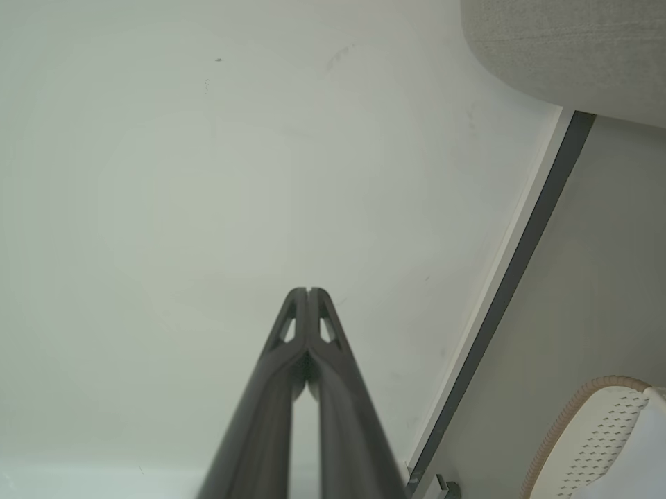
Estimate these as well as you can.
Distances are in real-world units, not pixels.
The segment joining the spot at pixel [483, 330] and the spot at pixel [90, 405] has a length of 93.9 cm.
Looking at the spot at pixel [257, 262] and the spot at pixel [192, 84], the camera sits closer to the spot at pixel [192, 84].
In this photo, of the spot at pixel [90, 405] and the spot at pixel [639, 425], the one closer to the camera is the spot at pixel [639, 425].
Of the two, the spot at pixel [540, 219] and the spot at pixel [451, 399], the one nearest the camera is the spot at pixel [540, 219].
From the lens, the spot at pixel [483, 330] is about 76.5 cm away.
